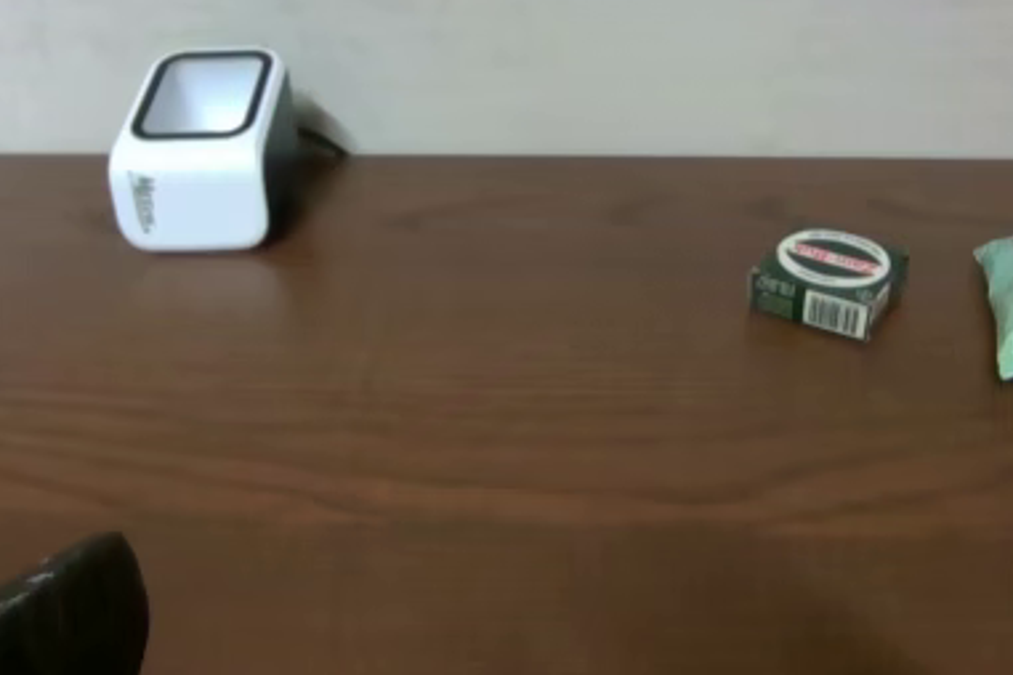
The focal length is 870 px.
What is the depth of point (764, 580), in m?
0.30
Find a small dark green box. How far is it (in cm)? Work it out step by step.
Position in the image: (825, 283)
Edges: (762, 261), (895, 298)
Size in the image = sqrt((895 - 762)^2 + (298 - 261)^2) = 138 px
True size ≈ 6.7 cm
Distance from the camera = focal length * true size / size in the image = 870 * 6.7 / 138 = 42.2 cm
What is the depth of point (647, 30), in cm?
57.5
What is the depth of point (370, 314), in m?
0.45
